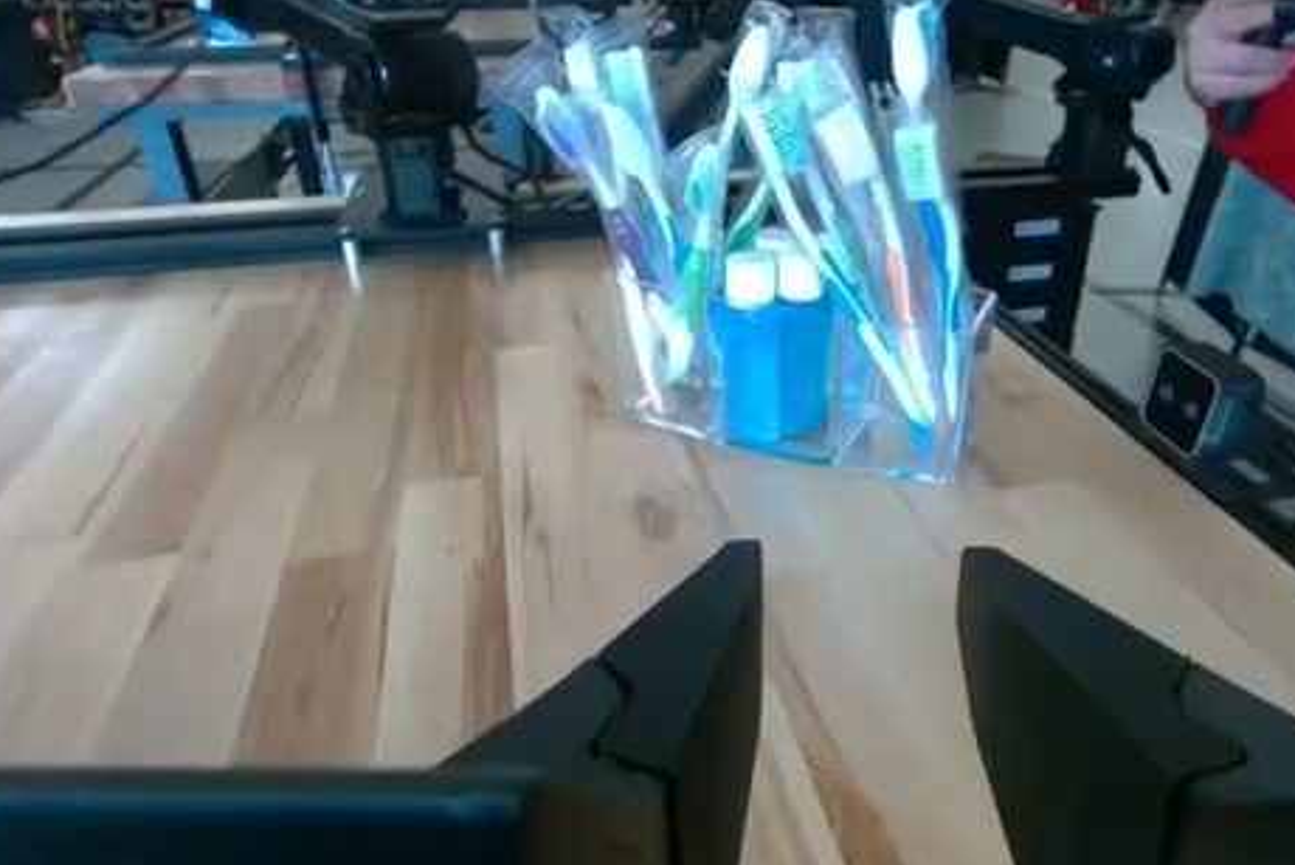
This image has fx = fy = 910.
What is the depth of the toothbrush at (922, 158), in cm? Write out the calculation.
Physical size ≈ 16.0 cm
Opposite edges: (900, 11), (959, 398)
Size in pixels = √((959 - 900)² + (398 - 11)²) = 391 px
Distance = focal length · physical size / size in pixels = 910 · 16.0 / 391 = 37.2 cm
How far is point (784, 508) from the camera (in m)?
0.387
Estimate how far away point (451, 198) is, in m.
0.697
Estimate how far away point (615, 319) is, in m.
0.545
